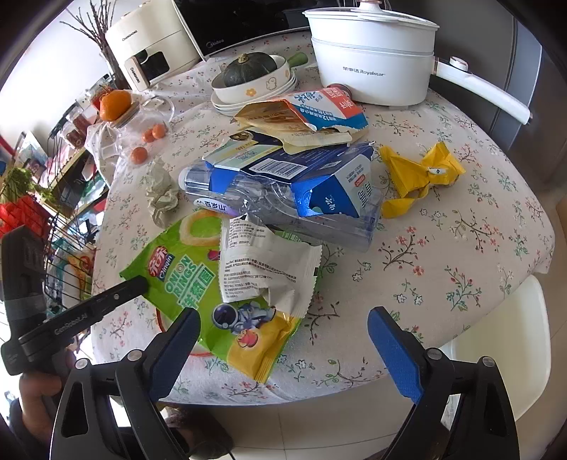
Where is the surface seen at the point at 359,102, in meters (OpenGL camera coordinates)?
(0.131, 0.260, -0.306)

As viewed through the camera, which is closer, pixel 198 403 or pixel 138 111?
pixel 198 403

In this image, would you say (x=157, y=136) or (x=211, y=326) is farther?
(x=157, y=136)

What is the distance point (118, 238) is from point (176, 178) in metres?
0.153

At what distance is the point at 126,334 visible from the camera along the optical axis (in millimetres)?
230

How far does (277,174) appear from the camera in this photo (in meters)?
0.173

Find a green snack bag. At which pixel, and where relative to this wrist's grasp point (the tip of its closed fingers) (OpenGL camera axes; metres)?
[198, 283], offset (-0.081, 0.005, -0.060)

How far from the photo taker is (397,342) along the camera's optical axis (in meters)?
0.075

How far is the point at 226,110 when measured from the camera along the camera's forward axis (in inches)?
13.13

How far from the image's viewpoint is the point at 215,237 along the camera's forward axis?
210 millimetres

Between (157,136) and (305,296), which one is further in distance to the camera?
(157,136)

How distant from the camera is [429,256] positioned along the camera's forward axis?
0.616ft

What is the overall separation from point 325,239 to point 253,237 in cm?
7.7

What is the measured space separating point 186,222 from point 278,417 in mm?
482

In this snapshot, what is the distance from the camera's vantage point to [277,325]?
165 millimetres

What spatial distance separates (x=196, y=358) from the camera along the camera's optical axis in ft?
0.652

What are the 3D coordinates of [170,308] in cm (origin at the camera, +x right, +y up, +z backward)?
(-10.9, -5.7, -18.4)

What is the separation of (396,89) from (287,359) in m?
0.400
